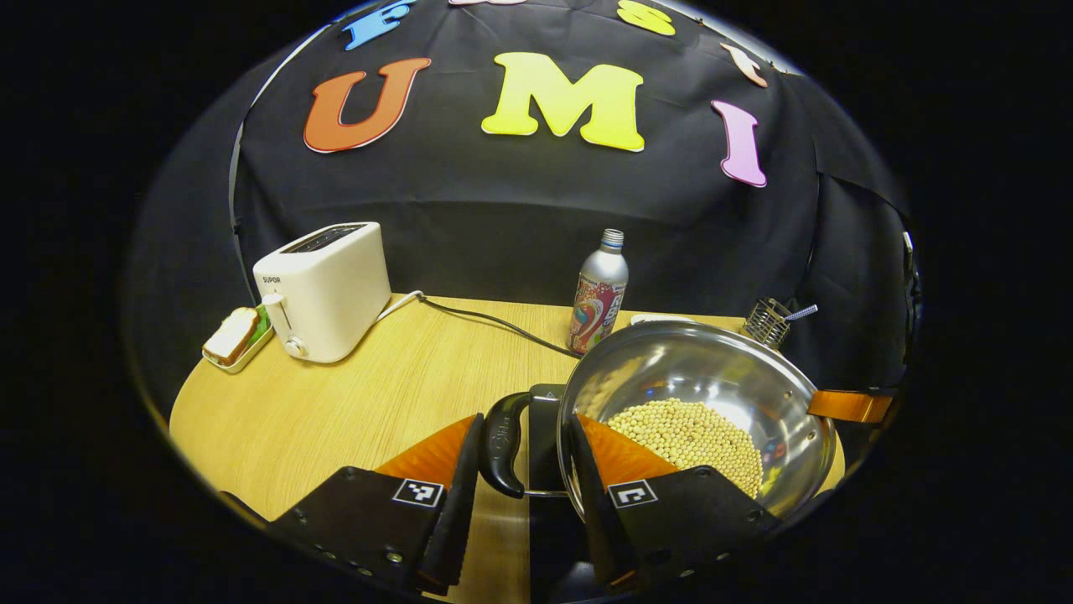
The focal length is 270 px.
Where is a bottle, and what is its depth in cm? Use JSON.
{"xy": [605, 273], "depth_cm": 28.4}
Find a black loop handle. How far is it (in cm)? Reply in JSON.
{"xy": [500, 430], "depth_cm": 12.7}
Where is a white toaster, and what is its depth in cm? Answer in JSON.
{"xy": [322, 275], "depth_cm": 22.4}
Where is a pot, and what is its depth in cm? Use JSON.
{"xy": [691, 361], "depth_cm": 21.9}
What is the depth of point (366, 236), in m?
0.315
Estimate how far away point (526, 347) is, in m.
0.355
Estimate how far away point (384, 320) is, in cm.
36.5
